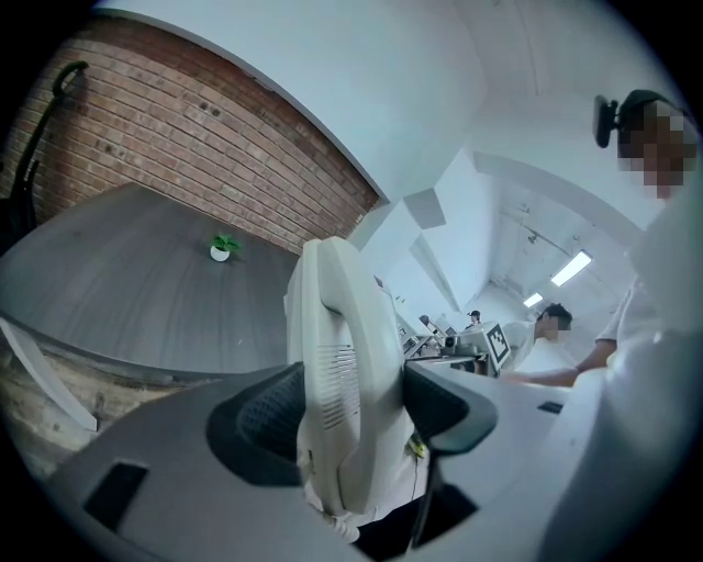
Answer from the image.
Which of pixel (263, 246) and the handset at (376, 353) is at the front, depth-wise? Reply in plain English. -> When pixel (263, 246) and the handset at (376, 353) are compared by distance to the camera, the closer is the handset at (376, 353).
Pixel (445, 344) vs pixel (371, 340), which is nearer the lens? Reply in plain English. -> Of pixel (445, 344) and pixel (371, 340), the lower depth value goes to pixel (371, 340).
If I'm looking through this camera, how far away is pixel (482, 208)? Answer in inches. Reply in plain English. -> In camera coordinates, pixel (482, 208) has a depth of 62.6 inches.
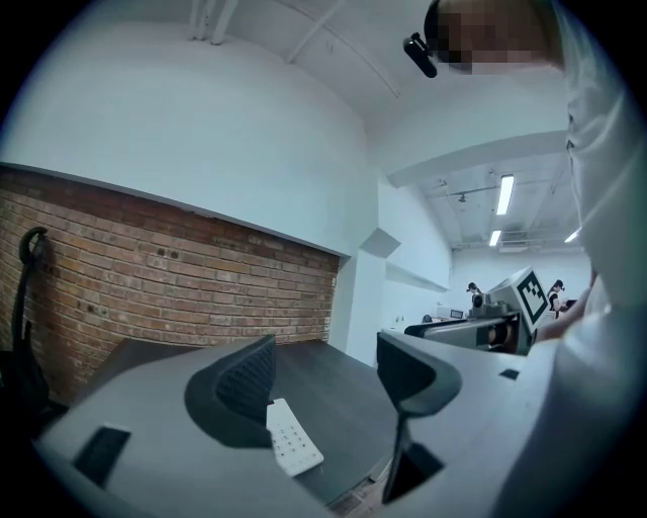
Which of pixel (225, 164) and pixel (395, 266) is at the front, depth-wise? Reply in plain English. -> When pixel (225, 164) and pixel (395, 266) are compared by distance to the camera, the closer is pixel (225, 164).
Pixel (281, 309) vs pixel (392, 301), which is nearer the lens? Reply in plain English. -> Of pixel (281, 309) and pixel (392, 301), the lower depth value goes to pixel (281, 309).
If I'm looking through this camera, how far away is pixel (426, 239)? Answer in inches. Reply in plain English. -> In camera coordinates, pixel (426, 239) has a depth of 92.6 inches.
